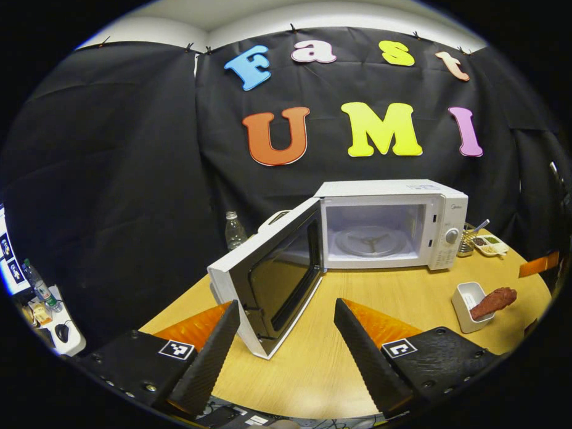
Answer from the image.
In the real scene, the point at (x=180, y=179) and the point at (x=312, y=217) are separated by 670 mm, point to point.
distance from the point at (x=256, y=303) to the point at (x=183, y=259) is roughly 760 mm
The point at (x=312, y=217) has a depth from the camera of 421 mm.
